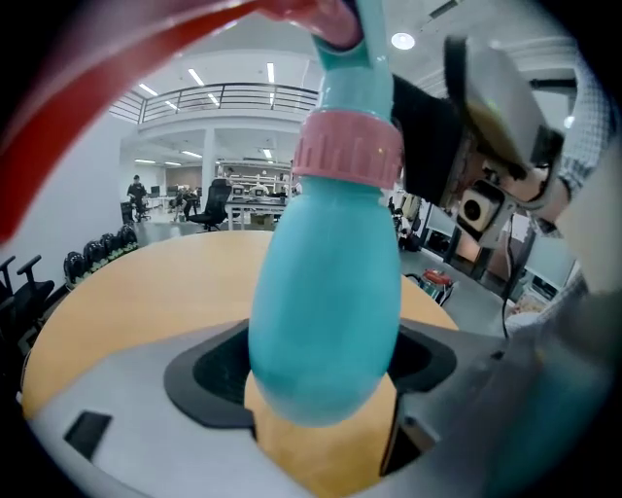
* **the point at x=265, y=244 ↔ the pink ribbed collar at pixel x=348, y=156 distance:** 18 inches.
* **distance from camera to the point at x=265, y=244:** 19 inches.
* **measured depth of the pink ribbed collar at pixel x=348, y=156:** 2 inches.
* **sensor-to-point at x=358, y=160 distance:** 2 inches.
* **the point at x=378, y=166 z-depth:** 2 inches.
